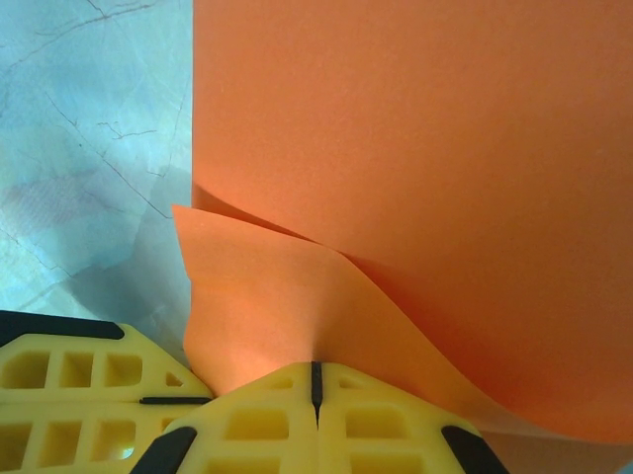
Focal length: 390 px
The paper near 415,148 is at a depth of 0.061 m.
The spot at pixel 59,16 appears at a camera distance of 0.103 m.
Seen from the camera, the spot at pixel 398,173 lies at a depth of 0.065 m.
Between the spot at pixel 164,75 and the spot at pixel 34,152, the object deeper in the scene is the spot at pixel 34,152.
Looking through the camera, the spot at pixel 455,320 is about 0.068 m away.
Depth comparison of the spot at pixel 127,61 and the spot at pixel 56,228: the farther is the spot at pixel 56,228.
